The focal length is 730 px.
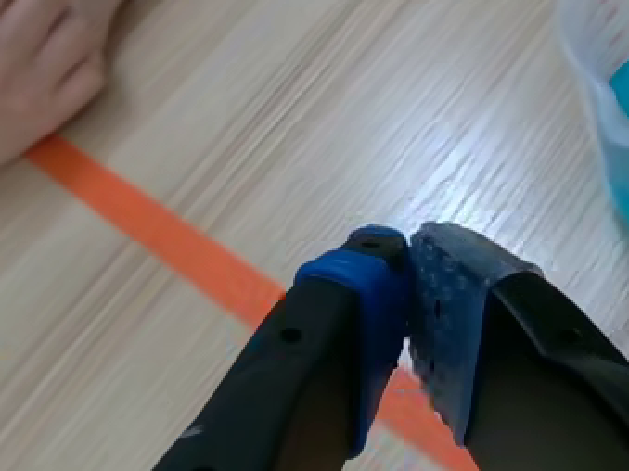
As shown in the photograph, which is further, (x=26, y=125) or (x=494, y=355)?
(x=26, y=125)

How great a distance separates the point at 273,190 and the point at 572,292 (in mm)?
134

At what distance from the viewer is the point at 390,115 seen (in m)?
0.316

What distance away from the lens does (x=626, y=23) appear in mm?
231

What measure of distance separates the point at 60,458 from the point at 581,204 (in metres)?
0.221

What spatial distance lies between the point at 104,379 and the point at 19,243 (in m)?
0.100

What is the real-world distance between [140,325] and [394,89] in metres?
0.150

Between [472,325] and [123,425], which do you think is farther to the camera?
[123,425]

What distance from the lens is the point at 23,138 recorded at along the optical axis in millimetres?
373

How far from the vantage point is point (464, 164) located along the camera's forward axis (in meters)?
0.289

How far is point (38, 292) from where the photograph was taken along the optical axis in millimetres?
340

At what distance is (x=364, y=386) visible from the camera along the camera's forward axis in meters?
0.107

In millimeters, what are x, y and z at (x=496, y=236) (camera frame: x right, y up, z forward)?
(68, 0, 268)

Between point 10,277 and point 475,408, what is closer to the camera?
point 475,408

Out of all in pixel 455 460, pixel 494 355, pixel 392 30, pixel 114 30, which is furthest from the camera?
pixel 114 30

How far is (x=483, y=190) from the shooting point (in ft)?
0.918

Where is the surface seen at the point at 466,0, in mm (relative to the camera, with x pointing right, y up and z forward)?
(71, 110, 336)

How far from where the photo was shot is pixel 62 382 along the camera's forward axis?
30.8cm

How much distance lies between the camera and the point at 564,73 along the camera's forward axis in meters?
0.294

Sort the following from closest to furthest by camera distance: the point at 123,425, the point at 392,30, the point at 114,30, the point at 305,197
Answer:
the point at 123,425 → the point at 305,197 → the point at 392,30 → the point at 114,30

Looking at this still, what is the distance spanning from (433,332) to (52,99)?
302 millimetres

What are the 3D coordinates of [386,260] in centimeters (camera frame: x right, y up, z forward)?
(1.1, -0.4, 11.0)

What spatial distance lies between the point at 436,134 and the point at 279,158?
0.235 feet
